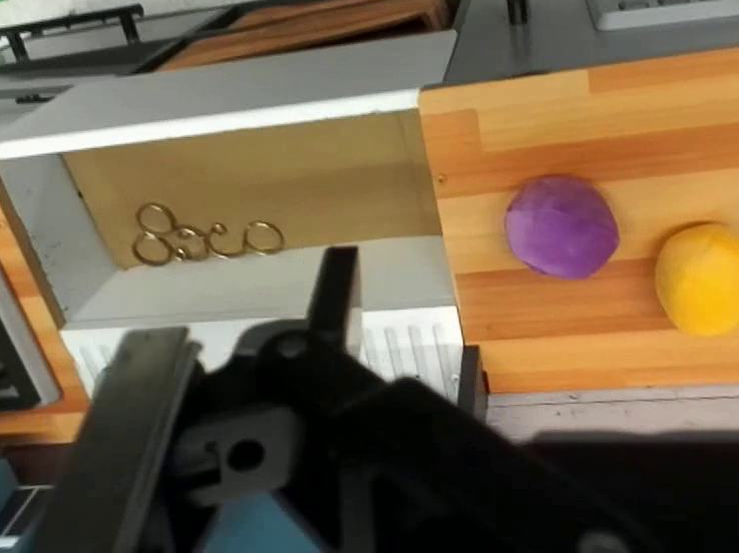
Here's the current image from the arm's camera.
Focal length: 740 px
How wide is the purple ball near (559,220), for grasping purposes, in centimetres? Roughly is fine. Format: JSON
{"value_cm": 7}
